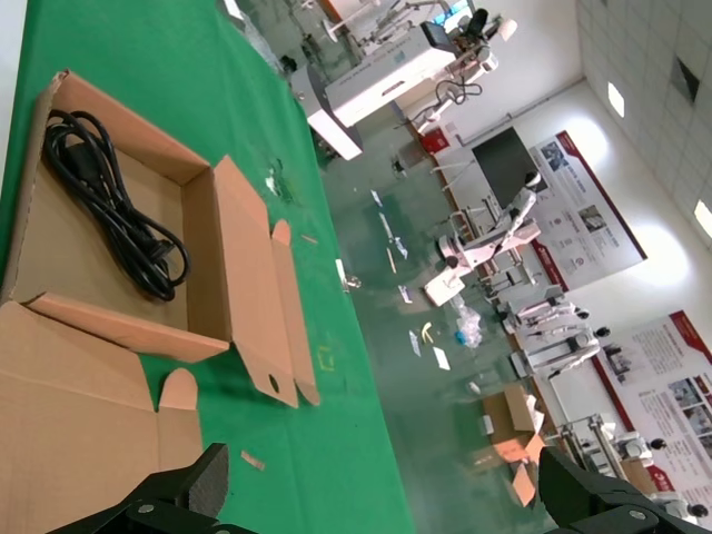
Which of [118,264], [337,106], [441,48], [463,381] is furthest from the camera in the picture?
[463,381]

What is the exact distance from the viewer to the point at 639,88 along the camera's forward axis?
5.820 metres

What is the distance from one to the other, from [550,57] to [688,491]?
19.747 feet

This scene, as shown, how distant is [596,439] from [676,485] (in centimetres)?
96.2

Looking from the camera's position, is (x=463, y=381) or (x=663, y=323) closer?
(x=463, y=381)

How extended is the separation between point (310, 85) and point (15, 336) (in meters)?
3.034

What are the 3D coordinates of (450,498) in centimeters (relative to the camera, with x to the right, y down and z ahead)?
(59.0, 147.5, 278.8)

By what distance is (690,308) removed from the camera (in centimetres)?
562.5

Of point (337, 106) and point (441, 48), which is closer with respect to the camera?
point (441, 48)

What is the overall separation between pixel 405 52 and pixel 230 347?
298.0 centimetres

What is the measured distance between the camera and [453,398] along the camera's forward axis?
146.97 inches

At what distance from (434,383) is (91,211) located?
11.002 feet

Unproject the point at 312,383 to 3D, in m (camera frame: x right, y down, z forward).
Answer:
(-0.066, 0.161, 0.618)

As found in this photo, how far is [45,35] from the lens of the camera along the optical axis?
45.9 cm

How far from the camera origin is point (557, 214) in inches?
260.49

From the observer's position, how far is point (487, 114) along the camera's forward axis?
6.981m

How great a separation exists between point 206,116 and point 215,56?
0.199m

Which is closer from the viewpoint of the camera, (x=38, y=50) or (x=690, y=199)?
(x=38, y=50)

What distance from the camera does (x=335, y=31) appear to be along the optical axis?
5924 mm

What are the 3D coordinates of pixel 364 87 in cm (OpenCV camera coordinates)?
(4.2, -129.1, 307.1)

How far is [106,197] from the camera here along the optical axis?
41.4cm

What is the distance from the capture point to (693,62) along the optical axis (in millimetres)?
4843

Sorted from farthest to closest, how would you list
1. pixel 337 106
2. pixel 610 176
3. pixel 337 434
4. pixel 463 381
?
1. pixel 610 176
2. pixel 463 381
3. pixel 337 106
4. pixel 337 434
